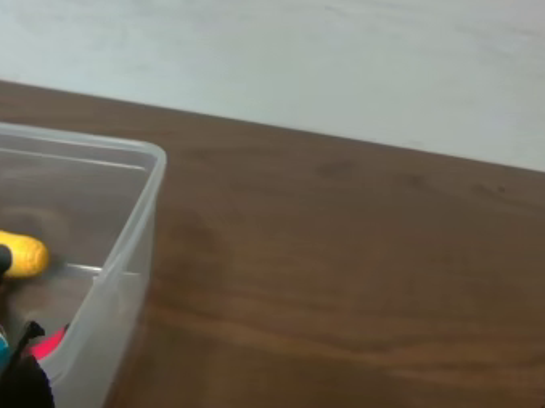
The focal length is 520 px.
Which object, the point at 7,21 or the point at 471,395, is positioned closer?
the point at 471,395

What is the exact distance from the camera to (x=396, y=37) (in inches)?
21.57

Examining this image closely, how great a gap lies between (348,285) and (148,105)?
1.213 feet

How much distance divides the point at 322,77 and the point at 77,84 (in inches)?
11.62

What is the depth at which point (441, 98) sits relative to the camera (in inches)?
22.70

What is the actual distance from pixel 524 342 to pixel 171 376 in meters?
0.24

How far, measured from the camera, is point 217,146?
568mm

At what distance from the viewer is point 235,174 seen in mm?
523

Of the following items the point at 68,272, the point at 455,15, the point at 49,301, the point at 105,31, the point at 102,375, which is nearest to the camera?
the point at 102,375

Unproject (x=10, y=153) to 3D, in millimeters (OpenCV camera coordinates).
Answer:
(-163, -32, 331)

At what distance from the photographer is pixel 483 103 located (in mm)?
571

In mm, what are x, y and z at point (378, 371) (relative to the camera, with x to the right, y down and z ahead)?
(67, 106, 324)

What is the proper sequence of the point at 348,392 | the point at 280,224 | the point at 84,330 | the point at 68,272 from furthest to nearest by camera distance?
the point at 280,224 → the point at 68,272 → the point at 348,392 → the point at 84,330

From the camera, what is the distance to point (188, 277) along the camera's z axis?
0.38 metres

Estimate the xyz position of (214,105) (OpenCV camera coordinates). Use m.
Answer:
(-0.068, -0.117, 0.623)

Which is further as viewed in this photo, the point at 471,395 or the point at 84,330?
the point at 471,395

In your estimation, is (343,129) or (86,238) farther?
(343,129)

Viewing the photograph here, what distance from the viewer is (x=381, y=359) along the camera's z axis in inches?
13.13

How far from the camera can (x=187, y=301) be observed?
36.1cm

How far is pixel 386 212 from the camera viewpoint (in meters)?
0.49

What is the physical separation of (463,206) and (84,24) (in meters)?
0.46

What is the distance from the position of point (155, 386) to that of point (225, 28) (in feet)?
1.32

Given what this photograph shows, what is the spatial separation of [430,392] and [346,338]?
63 mm
